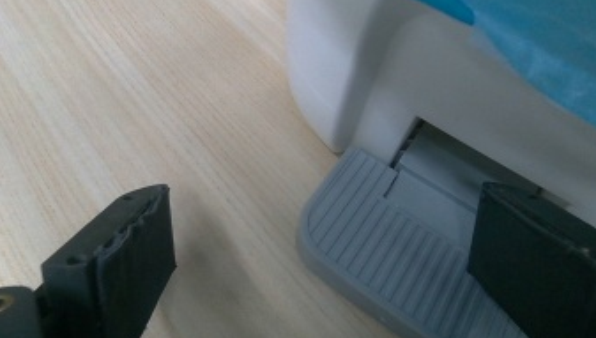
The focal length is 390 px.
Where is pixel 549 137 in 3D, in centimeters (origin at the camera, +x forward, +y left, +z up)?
(8.6, -5.5, 0.7)

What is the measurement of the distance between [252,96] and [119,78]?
0.163 ft

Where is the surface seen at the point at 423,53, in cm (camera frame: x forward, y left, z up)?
(9.0, -2.9, 2.7)

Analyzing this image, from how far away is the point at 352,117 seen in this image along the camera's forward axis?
11.8 centimetres

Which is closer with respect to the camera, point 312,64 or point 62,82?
point 312,64

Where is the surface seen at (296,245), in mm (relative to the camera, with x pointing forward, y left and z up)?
(115, 1, -23)

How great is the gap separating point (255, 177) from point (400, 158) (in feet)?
0.155

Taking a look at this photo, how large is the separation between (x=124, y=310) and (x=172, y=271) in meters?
0.037

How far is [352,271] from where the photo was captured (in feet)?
0.340

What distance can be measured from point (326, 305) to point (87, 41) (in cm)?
13.4

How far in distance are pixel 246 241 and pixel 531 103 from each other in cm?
8.0

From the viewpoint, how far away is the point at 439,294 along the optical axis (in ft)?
0.340

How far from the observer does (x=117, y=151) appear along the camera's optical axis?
0.125 m

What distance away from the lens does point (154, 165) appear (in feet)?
0.406

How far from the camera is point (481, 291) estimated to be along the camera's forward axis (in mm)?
102

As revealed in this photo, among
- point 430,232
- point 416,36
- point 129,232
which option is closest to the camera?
point 129,232

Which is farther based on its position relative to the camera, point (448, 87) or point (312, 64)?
point (312, 64)

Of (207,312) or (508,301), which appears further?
(207,312)

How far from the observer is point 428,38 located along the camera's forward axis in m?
0.087

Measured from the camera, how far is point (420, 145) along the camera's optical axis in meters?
0.125

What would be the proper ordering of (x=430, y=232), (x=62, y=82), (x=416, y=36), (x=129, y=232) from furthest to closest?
(x=62, y=82)
(x=430, y=232)
(x=416, y=36)
(x=129, y=232)

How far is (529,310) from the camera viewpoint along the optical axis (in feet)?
0.250
